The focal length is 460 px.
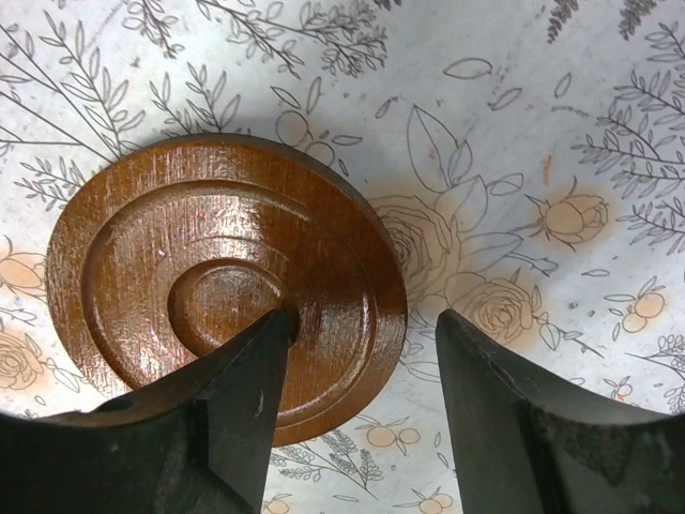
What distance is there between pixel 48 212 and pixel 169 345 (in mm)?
54

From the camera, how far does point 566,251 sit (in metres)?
0.142

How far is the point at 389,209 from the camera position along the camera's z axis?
0.453 feet

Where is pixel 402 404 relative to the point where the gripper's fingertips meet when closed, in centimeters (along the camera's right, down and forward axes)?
(1.6, 3.5, 2.2)

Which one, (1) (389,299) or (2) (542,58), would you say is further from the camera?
(1) (389,299)

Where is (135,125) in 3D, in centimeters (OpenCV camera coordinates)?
(-5.7, -3.6, 13.0)

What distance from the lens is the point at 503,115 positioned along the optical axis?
125 millimetres

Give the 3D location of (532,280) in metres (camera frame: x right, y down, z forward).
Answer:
(0.061, 0.007, 0.147)

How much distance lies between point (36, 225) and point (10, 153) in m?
0.022

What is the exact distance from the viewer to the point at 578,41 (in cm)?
11.6

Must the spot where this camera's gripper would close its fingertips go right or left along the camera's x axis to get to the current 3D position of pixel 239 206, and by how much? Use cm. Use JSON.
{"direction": "left", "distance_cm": 3.5}

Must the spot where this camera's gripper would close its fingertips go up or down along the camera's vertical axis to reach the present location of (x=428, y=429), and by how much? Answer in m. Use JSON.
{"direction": "down", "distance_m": 0.047}

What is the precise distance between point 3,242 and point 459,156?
0.141 metres

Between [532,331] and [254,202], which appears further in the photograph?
[532,331]

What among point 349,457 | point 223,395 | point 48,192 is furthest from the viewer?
point 349,457

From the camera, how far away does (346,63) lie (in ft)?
0.397

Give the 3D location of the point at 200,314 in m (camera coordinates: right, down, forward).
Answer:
(-0.045, 0.018, 0.149)

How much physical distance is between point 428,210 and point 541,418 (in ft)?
0.274

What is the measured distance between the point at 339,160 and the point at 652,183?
0.092 metres

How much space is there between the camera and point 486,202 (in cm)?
13.6

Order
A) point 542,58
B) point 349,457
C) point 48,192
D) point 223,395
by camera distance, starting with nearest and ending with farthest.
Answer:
point 223,395, point 542,58, point 48,192, point 349,457

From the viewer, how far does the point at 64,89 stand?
126 millimetres

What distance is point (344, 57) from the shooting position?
120 millimetres

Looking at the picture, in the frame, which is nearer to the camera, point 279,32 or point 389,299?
point 279,32

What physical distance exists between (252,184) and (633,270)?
122 millimetres

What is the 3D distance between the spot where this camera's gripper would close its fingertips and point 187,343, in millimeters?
57

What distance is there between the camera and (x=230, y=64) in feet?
0.401
